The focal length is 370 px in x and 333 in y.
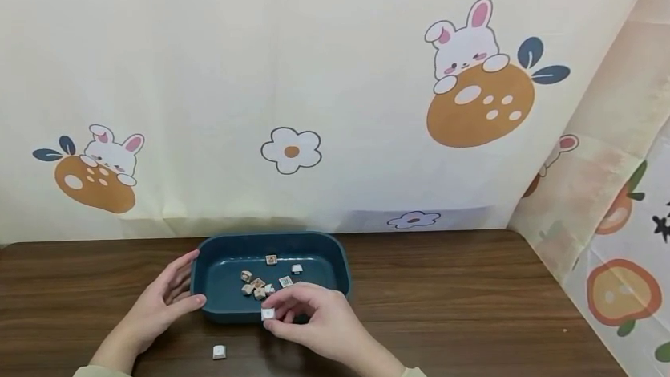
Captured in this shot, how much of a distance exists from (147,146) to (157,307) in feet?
0.828

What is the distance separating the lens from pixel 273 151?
536 mm

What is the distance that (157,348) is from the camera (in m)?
0.495

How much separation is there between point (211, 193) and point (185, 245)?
0.171 meters

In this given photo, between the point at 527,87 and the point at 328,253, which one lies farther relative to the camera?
the point at 328,253

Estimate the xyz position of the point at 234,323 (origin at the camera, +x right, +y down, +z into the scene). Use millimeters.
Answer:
(-154, 233, 548)

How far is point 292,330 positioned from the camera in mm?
439

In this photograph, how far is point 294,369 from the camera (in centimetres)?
50.6

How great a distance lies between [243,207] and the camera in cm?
61.6

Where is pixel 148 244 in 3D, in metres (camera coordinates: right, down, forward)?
(-0.356, 0.119, 0.661)

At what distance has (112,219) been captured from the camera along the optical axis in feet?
1.953

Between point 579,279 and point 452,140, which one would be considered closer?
point 452,140

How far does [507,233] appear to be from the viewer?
2.570 ft

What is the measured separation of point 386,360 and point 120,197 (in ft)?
1.543

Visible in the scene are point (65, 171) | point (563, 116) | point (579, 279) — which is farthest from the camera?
point (579, 279)

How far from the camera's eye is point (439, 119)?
21.61 inches

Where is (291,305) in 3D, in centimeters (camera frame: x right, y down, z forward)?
(-5.9, 17.7, 49.5)

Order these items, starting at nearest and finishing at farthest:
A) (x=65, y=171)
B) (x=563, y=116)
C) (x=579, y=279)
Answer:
(x=65, y=171), (x=563, y=116), (x=579, y=279)

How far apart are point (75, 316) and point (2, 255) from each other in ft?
0.805

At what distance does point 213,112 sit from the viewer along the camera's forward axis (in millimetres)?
479

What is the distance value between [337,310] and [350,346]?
0.046 m

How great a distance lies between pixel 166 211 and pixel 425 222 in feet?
1.506
